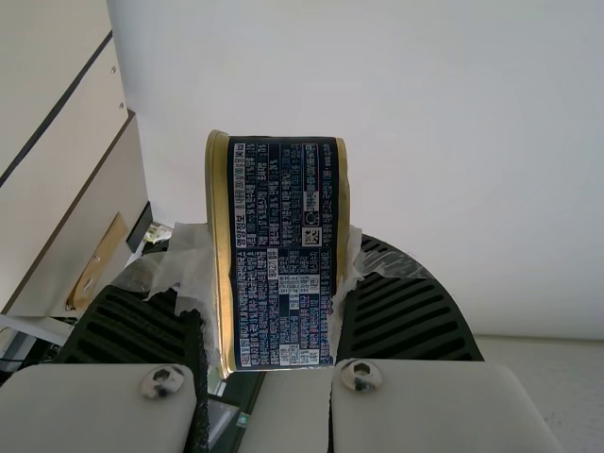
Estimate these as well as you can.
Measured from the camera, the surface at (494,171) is 70.3 cm away.
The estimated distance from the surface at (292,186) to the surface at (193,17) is 62.0 cm.
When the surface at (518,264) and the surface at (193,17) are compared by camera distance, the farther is the surface at (518,264).
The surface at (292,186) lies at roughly 11.1 cm from the camera.
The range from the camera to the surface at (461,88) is 58.1 cm.
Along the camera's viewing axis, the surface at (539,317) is 110.1 cm out.
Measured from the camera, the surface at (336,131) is 71.4 cm away.
